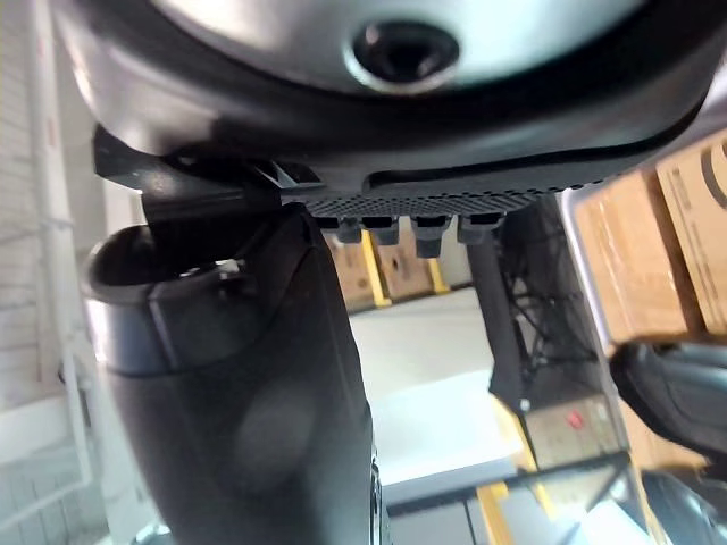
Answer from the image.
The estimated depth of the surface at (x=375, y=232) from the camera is 14 cm.
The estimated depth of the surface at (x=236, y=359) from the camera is 5 cm.
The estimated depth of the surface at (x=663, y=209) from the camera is 35 cm.
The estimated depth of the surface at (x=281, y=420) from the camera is 6 cm.
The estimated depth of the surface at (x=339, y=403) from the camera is 7 cm.
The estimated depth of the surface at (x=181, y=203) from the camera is 6 cm.
